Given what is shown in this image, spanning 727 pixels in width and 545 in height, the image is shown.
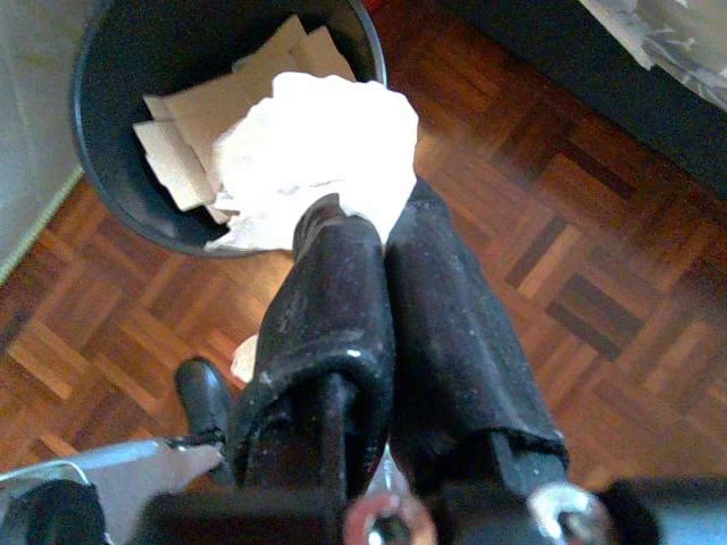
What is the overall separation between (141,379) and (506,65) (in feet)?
2.335

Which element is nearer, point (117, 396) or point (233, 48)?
point (233, 48)

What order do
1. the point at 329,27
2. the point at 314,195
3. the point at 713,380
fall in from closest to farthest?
the point at 314,195
the point at 329,27
the point at 713,380

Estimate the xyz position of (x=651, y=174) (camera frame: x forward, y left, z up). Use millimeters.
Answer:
(652, -410, 134)

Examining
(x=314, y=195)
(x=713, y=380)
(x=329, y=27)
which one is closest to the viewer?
(x=314, y=195)

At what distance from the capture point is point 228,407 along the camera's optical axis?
0.664 metres

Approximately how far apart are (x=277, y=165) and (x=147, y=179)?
0.458 meters

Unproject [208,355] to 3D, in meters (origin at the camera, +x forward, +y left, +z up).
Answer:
(0.680, 0.231, -0.130)

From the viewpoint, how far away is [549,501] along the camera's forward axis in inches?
2.42

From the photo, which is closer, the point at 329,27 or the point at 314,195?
the point at 314,195

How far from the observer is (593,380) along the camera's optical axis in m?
0.662

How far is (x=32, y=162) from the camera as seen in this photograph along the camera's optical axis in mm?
636

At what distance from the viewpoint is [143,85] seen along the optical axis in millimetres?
498

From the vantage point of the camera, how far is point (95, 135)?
435 mm

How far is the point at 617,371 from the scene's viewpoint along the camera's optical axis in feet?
2.163

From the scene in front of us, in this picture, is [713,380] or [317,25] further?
[713,380]

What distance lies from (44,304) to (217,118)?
0.436 meters

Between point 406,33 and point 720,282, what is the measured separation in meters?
0.576

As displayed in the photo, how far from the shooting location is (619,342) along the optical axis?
66.0 centimetres

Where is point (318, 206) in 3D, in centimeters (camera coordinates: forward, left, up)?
(8.1, 0.8, 1.1)

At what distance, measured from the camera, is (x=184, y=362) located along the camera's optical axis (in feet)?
2.242

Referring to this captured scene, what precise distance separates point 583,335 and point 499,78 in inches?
15.47

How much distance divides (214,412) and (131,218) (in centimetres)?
33.5
